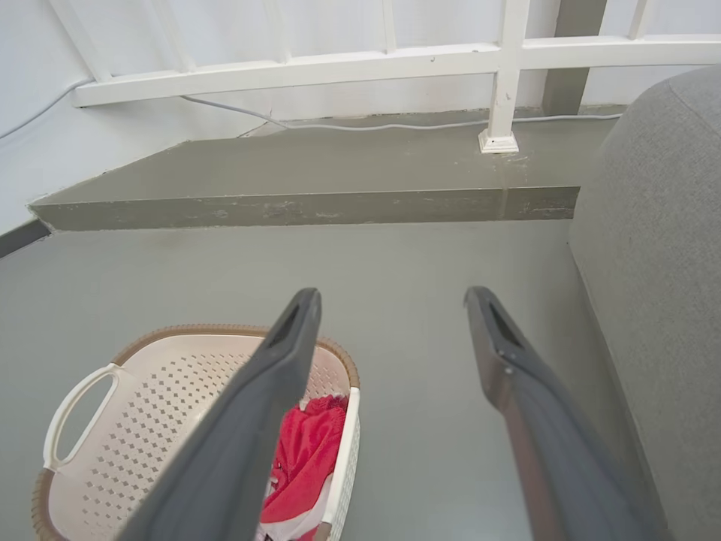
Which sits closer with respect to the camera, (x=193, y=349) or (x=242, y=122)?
(x=193, y=349)

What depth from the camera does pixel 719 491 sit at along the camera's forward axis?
0.216 meters

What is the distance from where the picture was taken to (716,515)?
21.8cm

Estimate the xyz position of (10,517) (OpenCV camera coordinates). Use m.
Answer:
(-0.440, 0.310, 0.454)

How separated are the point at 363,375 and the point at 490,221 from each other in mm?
380

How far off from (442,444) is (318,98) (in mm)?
851

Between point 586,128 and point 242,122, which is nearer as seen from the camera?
point 586,128

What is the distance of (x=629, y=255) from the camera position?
0.324 m

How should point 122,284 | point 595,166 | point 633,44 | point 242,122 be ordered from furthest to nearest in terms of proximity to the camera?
point 242,122
point 122,284
point 633,44
point 595,166

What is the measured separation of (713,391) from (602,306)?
0.540 ft

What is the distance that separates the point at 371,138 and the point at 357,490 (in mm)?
686

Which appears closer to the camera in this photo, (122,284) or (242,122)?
(122,284)

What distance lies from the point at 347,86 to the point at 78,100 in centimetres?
57.9

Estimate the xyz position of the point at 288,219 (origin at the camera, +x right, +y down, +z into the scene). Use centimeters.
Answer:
(-14.5, -10.3, 75.2)

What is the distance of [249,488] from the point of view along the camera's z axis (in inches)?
2.51

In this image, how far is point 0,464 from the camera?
0.504 meters

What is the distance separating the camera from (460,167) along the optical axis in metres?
0.696

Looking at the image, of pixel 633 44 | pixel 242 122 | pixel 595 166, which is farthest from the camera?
pixel 242 122

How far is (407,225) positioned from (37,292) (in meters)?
0.744

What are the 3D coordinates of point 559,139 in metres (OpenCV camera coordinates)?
(0.404, -0.266, 0.723)

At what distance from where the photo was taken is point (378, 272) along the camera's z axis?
636 mm

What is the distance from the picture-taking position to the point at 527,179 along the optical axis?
25.17 inches

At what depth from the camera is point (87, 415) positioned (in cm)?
53.2
